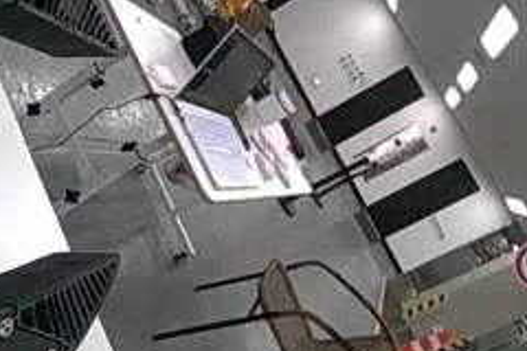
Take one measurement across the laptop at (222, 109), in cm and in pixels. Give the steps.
Real span ~ 36.6 cm
Endpoints: (213, 182), (233, 27)
Span in pixels = sqrt((233 - 213)**2 + (182 - 27)**2) = 156 px
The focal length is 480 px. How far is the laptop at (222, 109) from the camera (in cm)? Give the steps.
Depth = focal length * real span / span in pixels = 480 * 36.6 / 156 = 112.6 cm
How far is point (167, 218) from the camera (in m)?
2.370
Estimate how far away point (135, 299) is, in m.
1.808
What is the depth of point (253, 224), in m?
3.538
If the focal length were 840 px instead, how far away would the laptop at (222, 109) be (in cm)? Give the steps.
Depth = focal length * real span / span in pixels = 840 * 36.6 / 156 = 197.1 cm
